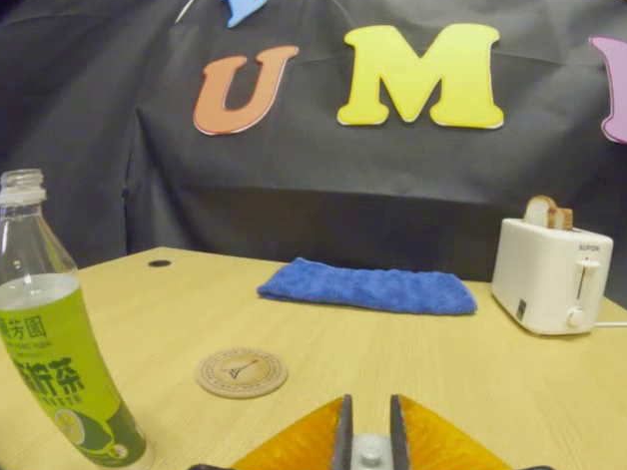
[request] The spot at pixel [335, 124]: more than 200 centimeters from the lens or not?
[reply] no
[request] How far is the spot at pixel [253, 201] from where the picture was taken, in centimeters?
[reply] 76.7 centimeters or so.
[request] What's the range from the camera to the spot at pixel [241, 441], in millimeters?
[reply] 185 millimeters from the camera.
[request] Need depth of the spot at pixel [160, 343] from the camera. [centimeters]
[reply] Around 33.4 centimeters.
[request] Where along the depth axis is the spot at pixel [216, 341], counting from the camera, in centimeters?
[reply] Roughly 35.1 centimeters.
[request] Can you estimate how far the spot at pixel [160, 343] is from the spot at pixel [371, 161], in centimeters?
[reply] It's about 55.0 centimeters.
